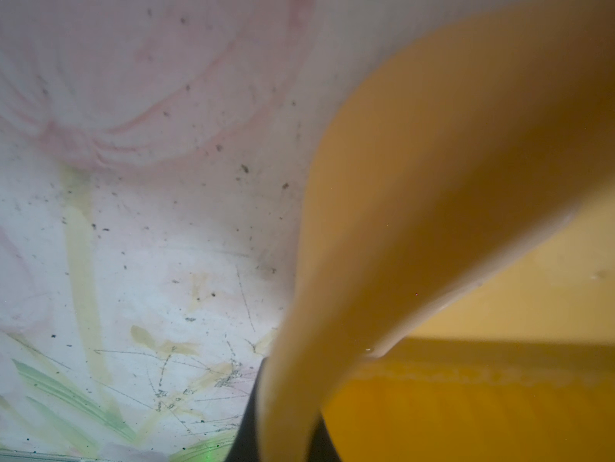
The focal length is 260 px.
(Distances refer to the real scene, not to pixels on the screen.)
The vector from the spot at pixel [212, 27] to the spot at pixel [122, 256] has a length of 9cm.
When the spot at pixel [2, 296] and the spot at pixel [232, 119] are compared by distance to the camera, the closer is the spot at pixel [232, 119].
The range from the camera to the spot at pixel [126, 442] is 22cm.
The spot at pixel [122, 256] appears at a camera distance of 10cm.
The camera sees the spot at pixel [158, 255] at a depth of 10cm.
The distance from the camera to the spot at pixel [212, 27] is 6cm.
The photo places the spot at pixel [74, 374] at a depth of 15cm.
